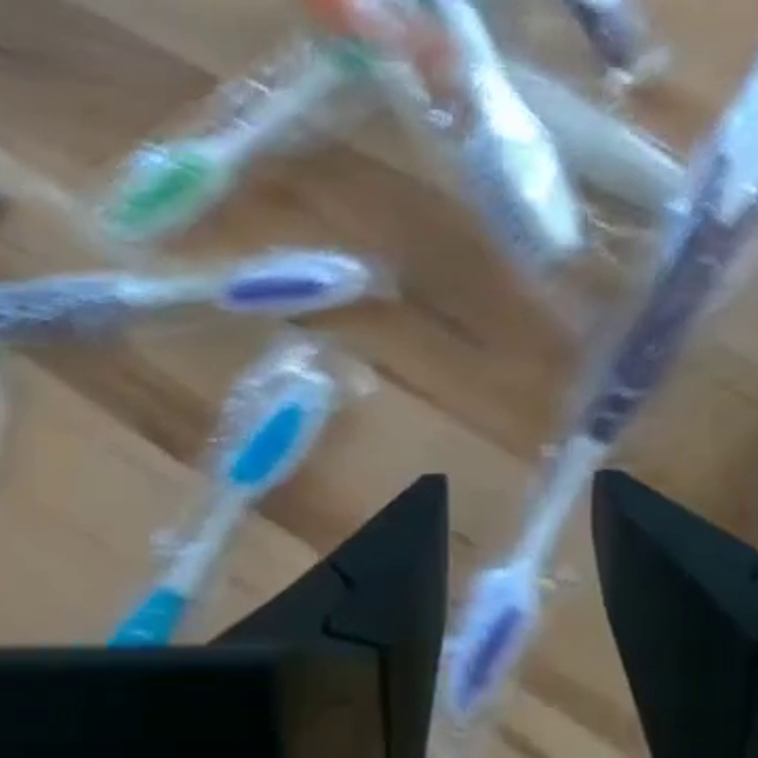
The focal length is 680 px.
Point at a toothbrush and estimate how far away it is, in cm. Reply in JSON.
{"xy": [291, 283], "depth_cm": 14.5}
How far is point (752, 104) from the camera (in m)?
0.13
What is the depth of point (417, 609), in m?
0.07
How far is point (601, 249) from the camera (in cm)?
14.6
